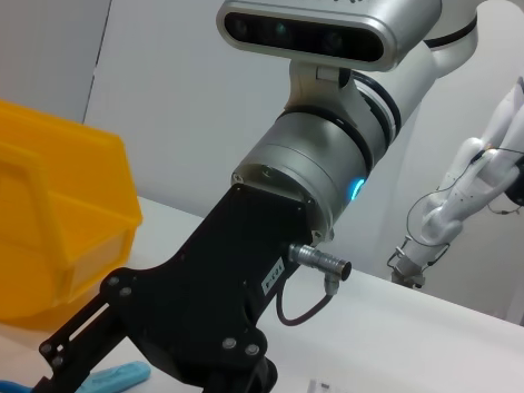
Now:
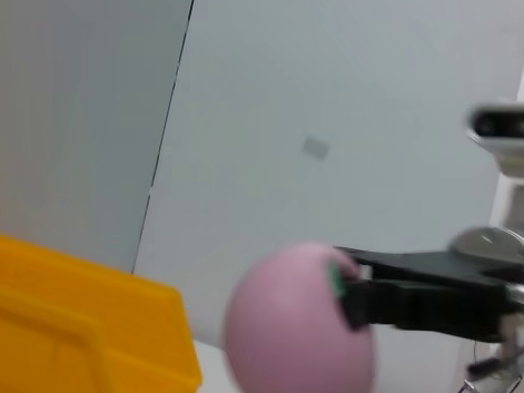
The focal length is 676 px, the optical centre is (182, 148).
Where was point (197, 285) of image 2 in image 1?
[144, 147]
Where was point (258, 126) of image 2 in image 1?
out of view
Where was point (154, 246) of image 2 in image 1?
[102, 109]
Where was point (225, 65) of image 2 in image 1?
out of view
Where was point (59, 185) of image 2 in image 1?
[2, 37]
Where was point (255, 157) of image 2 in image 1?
[205, 20]
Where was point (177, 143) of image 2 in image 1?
[126, 4]
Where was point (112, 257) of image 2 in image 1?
[60, 117]
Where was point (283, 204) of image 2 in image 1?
[230, 68]
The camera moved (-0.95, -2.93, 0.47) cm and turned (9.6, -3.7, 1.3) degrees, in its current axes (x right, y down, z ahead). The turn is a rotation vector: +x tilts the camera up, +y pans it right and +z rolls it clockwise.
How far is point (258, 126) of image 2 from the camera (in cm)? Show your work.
In image 1: out of view, so can't triangulate
Depth: about 84.8 cm
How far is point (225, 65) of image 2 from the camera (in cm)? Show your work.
In image 1: out of view, so can't triangulate
Depth: about 86.7 cm
